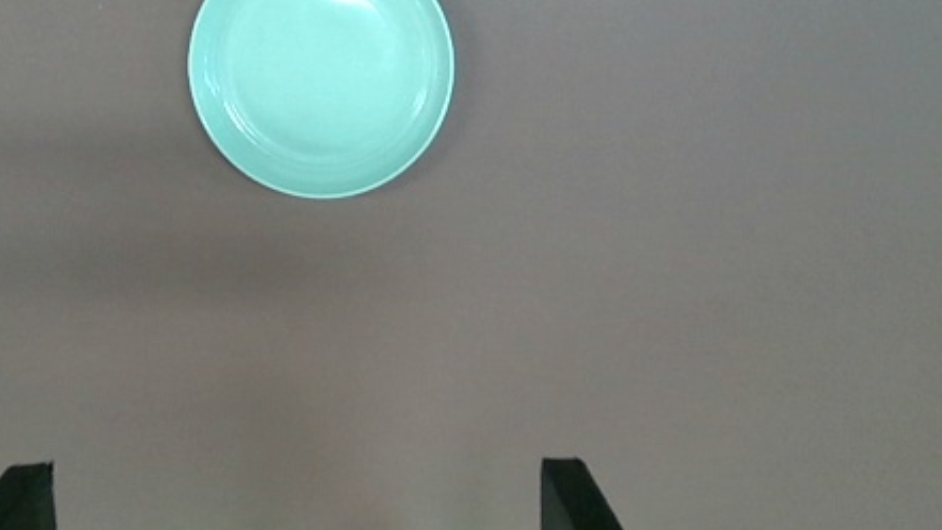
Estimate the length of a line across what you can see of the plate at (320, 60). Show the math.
True size ~ 19.7 cm
Edge pixels: (188, 64), (452, 64)
Size in the image = 452 - 188 = 264 px
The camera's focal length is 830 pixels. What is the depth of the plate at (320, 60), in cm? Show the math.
Distance from the camera = focal length * true size / size in the image = 830 * 19.7 / 264 = 61.9 cm
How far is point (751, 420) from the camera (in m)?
0.689
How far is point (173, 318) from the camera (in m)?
0.690
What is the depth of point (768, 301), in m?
0.665
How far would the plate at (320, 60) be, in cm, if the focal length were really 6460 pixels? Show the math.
Distance from the camera = focal length * true size / size in the image = 6460 * 19.7 / 264 = 482.1 cm
